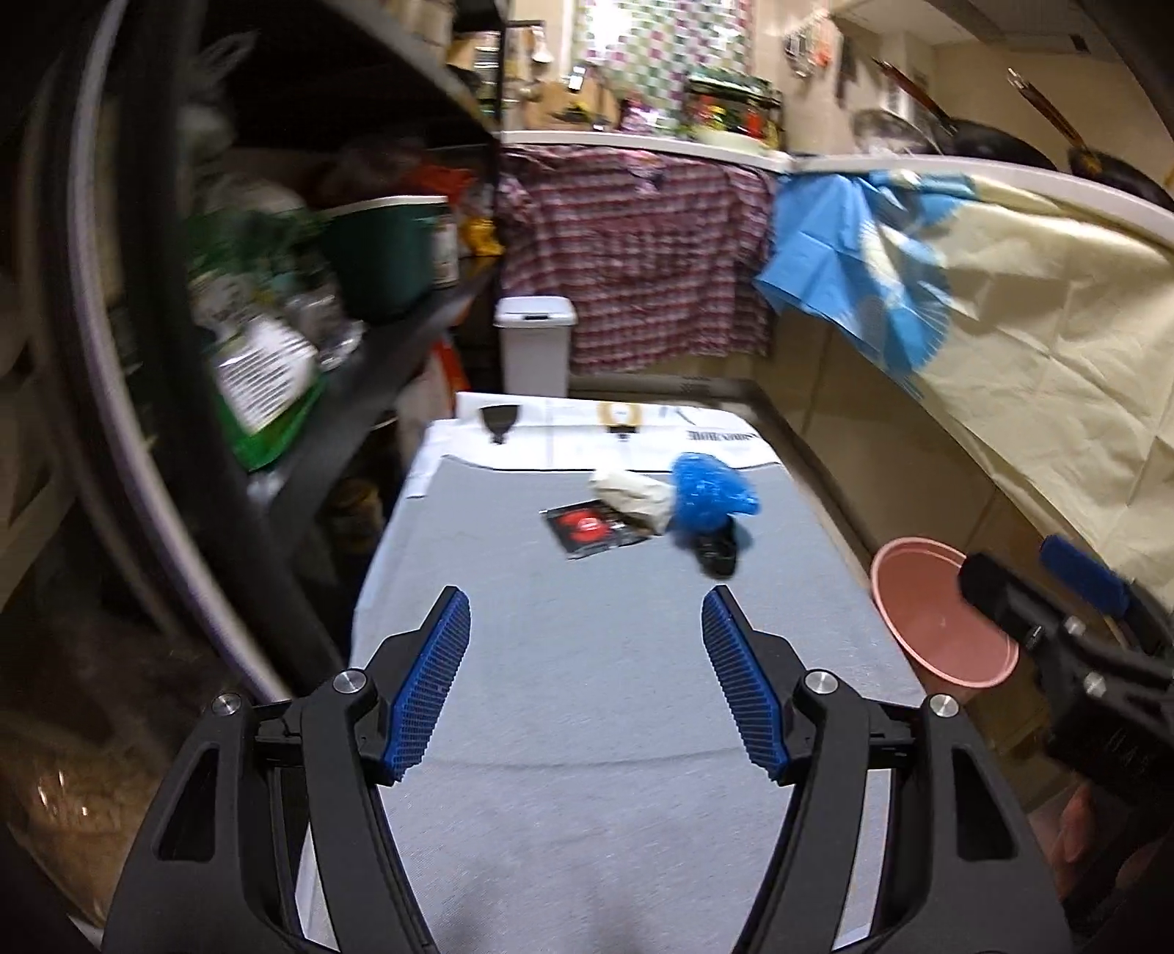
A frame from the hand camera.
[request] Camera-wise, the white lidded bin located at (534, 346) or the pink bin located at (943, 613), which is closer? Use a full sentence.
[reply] Between the pink bin located at (943, 613) and the white lidded bin located at (534, 346), the nearer to the camera turns out to be the pink bin.
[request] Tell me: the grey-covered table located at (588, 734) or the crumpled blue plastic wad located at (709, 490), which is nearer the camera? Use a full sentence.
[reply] The grey-covered table located at (588, 734) and the crumpled blue plastic wad located at (709, 490) differ in depth, and the closer of them is the grey-covered table.
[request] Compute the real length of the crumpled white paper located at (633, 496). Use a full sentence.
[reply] The estimate for the length of the crumpled white paper located at (633, 496) is 8.8 centimetres.
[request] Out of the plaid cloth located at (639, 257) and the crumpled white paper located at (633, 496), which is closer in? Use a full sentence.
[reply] Measured from the camera, the closer of the plaid cloth located at (639, 257) and the crumpled white paper located at (633, 496) is the crumpled white paper.
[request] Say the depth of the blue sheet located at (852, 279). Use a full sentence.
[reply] The camera sees the blue sheet located at (852, 279) at a depth of 74.6 centimetres.
